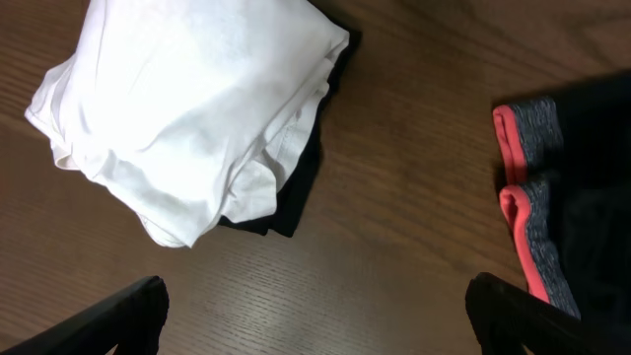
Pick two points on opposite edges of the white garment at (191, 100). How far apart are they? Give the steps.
Actual size ≈ 17.7 cm
Edge pixels: (79, 41), (297, 156)
Size in pixels = √((297 - 79)² + (156 - 41)²) = 246 px
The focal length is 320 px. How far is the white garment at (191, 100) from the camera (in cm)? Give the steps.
Distance = focal length × actual size / size in pixels = 320 × 17.7 / 246 = 23.0 cm
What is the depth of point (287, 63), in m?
0.222
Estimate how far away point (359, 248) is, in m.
0.296
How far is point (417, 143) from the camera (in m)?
0.297
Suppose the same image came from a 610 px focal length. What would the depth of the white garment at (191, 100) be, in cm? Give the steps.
Distance = focal length × actual size / size in pixels = 610 × 17.7 / 246 = 43.9 cm
